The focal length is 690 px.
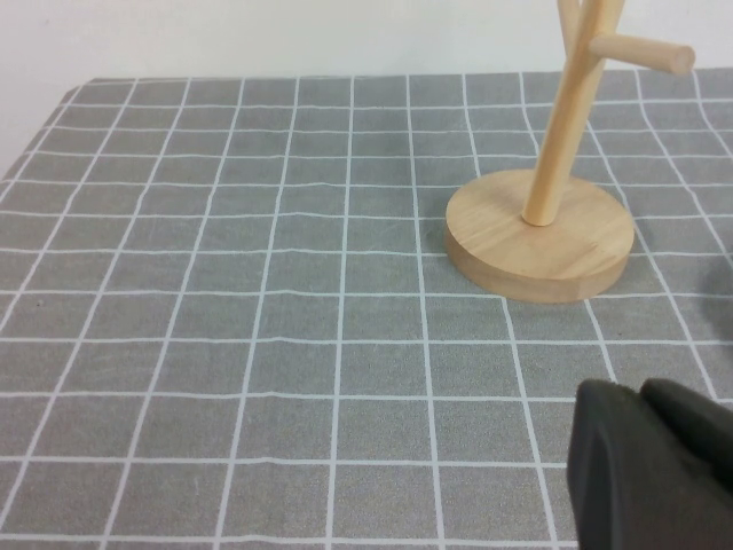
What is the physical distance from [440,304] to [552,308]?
0.065 m

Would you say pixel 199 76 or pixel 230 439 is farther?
pixel 199 76

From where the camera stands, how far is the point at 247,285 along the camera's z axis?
1.404 feet

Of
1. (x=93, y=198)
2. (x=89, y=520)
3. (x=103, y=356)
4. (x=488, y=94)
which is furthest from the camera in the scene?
(x=488, y=94)

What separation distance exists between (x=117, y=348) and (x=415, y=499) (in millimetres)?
187

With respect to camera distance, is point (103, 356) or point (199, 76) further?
point (199, 76)

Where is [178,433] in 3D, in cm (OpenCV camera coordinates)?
(-8.9, 7.3, 34.1)

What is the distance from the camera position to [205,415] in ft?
1.146

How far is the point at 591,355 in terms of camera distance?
37.6 centimetres

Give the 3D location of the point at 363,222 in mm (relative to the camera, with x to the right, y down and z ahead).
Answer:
(3, -42, 478)

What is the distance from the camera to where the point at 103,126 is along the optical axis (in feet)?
1.943

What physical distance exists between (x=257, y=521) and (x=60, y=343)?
0.548 ft

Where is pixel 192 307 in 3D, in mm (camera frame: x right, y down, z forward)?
(-99, 14, 413)

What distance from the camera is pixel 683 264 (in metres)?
0.437

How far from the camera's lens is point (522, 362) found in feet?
1.225

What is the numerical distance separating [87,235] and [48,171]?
101 millimetres

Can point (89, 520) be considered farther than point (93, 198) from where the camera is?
No

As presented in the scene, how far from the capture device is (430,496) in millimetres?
311

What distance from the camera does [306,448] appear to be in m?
0.333

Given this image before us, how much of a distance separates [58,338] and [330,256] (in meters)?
0.168

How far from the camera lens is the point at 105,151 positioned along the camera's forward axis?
56.0 centimetres

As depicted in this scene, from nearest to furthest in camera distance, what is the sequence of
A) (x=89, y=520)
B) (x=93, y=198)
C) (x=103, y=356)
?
(x=89, y=520), (x=103, y=356), (x=93, y=198)

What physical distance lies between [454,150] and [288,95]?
0.175 m
